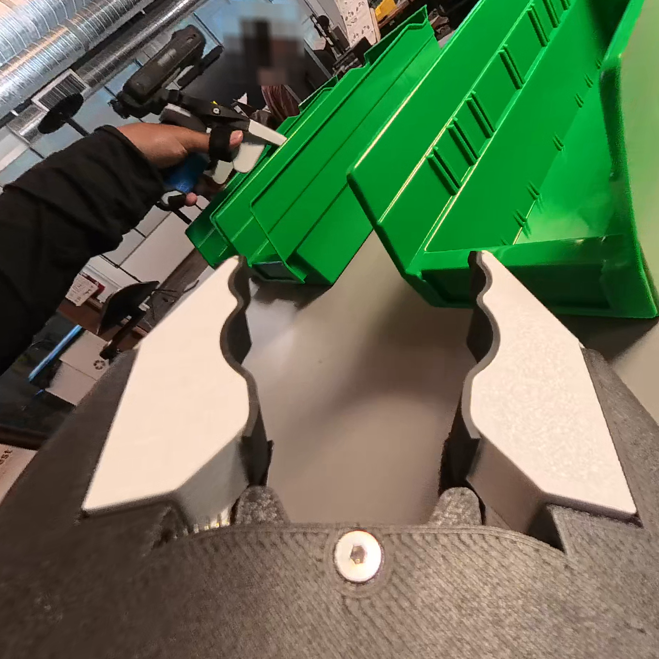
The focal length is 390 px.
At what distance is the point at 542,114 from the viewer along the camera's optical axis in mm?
220

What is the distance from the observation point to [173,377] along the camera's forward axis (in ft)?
0.278

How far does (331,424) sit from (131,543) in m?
0.181

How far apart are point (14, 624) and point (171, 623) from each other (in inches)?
0.81

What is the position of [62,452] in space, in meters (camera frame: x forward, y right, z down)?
(0.073, -0.044, 0.020)

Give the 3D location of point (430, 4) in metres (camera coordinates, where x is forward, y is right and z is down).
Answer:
(3.657, 1.069, -3.424)

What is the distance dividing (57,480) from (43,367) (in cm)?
417.6

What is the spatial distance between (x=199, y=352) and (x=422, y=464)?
0.407ft

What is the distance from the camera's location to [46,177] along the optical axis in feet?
1.232

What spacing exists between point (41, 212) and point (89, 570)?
422mm

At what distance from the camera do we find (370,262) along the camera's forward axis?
12.88 inches

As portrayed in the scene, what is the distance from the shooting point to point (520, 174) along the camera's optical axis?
0.694 feet

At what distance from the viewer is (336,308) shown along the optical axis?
1.058 feet

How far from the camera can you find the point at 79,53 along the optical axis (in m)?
4.447

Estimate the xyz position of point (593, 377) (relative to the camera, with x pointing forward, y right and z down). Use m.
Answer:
(0.081, 0.057, 0.010)

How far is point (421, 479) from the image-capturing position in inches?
6.84

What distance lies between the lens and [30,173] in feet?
1.244
